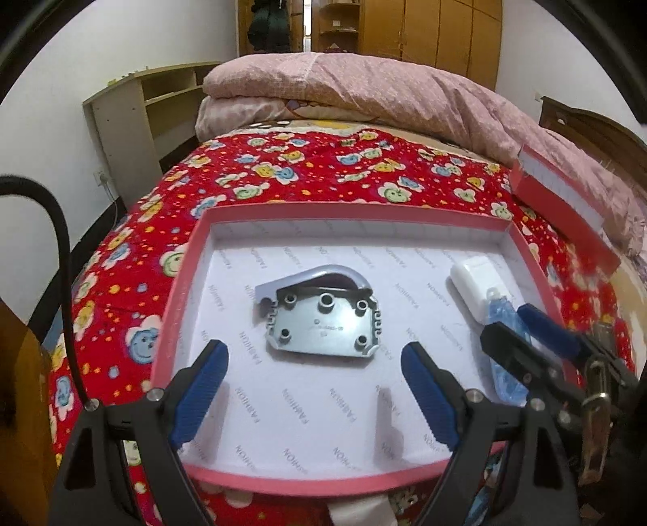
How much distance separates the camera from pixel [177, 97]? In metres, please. 1.135 metres
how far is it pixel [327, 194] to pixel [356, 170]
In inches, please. 3.4 inches
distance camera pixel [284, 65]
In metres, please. 0.486 metres
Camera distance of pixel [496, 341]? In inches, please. 4.0 inches
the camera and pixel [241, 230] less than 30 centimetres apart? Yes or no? yes
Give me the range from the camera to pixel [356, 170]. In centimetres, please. 29.9 centimetres
